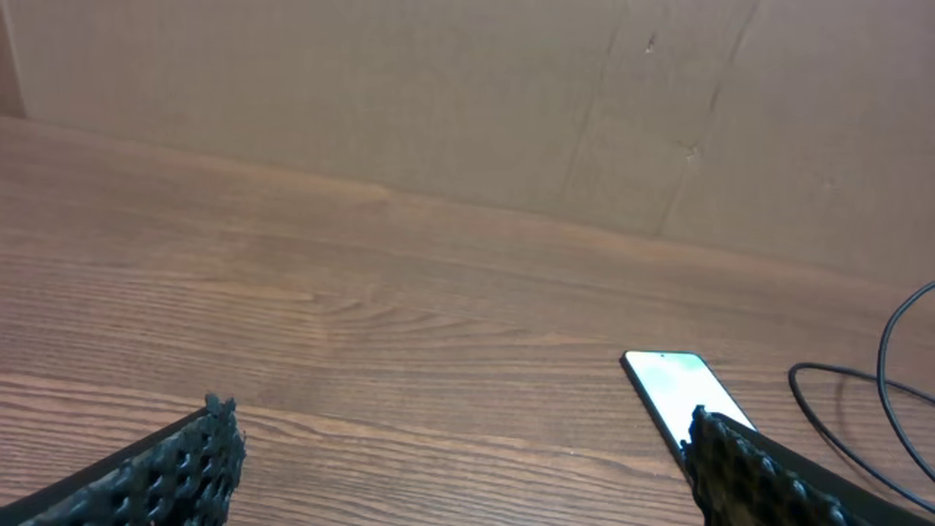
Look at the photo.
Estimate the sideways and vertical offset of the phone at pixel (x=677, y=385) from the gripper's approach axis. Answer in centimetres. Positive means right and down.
(16.4, 17.7)
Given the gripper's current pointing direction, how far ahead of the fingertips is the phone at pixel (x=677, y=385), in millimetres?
222
